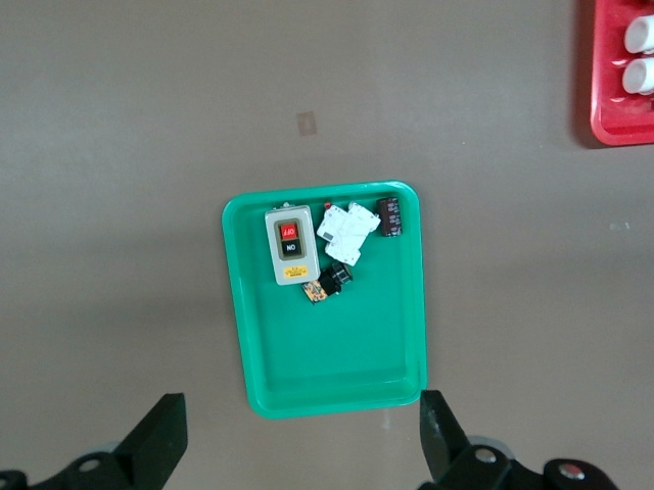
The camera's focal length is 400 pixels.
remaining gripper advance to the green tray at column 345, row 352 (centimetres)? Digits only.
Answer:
42.1
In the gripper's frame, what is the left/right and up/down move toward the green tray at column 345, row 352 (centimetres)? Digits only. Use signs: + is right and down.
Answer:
[3.3, 13.0]
